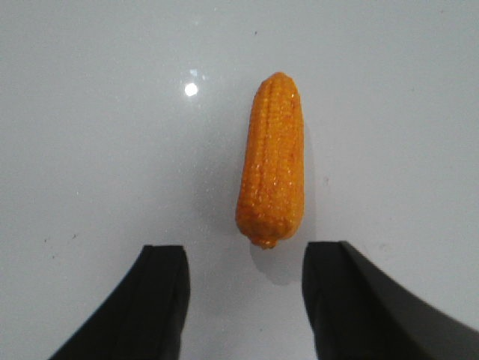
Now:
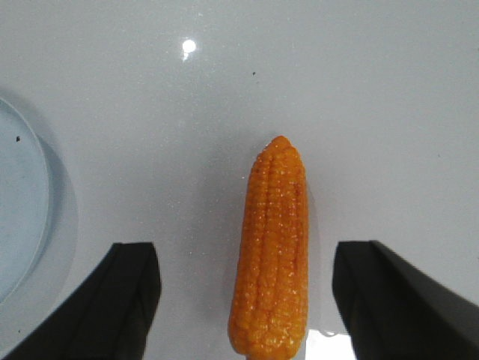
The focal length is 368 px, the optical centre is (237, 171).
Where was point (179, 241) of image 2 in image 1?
[192, 164]
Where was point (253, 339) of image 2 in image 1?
[257, 212]
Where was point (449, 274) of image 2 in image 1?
[428, 183]
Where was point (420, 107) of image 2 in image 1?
[395, 54]
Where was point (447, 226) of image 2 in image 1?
[423, 145]
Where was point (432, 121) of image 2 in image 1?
[407, 65]
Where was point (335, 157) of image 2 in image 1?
[326, 94]
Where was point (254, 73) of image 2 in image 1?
[256, 32]
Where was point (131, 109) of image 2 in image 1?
[152, 61]
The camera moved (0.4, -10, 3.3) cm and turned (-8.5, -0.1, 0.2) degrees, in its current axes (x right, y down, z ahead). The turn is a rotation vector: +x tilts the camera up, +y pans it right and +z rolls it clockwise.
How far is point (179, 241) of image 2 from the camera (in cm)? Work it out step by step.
In image 1: (192, 164)
Lens distortion: small
Without the rotation = (192, 164) rotated by (8.5, 0.1, -0.2) degrees = (192, 109)
Disparity in y = 109 - 241 = -132 px
Pixels from centre = 109 - 171 = -62 px
Depth = (focal length * move down - pixels from centre * move ahead) / disparity = (368 * (-10) - (-62) * 3.3) / (-132) = (-3680 - (-204.6)) / (-132) = -3475.4 / (-132) = 26.3 cm
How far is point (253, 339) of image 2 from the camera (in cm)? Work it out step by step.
In image 1: (257, 212)
Lens distortion: small
Without the rotation = (257, 212) rotated by (8.5, 0.1, -0.2) degrees = (258, 157)
Disparity in y = 157 - 339 = -182 px
Pixels from centre = 157 - 171 = -14 px
Depth = (focal length * move down - pixels from centre * move ahead) / disparity = (368 * (-10) - (-14) * 3.3) / (-182) = (-3680 - (-46.2)) / (-182) = -3633.8 / (-182) = 20.0 cm
